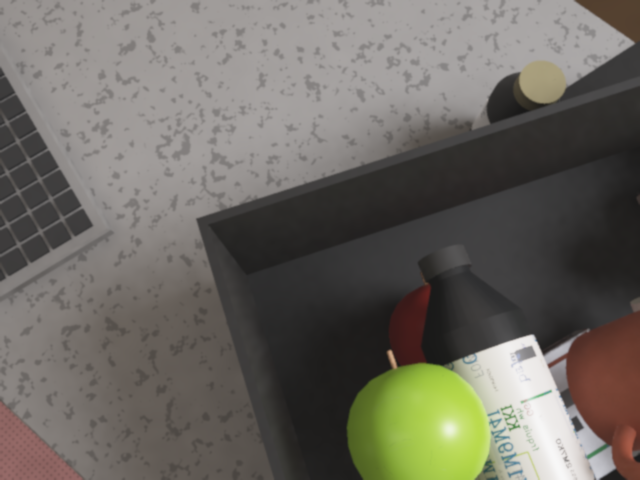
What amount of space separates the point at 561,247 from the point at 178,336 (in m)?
0.31

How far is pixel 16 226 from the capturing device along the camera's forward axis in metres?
0.49

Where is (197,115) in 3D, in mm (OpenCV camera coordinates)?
(-102, -104, 524)

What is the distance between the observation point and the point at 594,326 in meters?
0.48

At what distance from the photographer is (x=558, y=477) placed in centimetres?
31.9

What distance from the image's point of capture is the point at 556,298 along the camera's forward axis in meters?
0.48

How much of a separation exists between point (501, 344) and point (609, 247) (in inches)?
8.13

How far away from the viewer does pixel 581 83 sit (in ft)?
1.73

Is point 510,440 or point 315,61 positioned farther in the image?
point 315,61

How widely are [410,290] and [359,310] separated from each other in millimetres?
43

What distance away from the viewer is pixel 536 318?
1.580ft

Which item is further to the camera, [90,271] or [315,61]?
[315,61]

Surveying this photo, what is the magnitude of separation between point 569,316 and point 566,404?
0.235 feet

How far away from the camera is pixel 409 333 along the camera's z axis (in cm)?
41.7

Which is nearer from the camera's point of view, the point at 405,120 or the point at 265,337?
the point at 265,337

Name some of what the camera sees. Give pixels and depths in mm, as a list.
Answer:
- bottle (499, 373): 335 mm

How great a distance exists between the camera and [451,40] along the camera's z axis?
1.762 ft

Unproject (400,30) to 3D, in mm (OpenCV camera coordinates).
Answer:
(69, -180, 539)
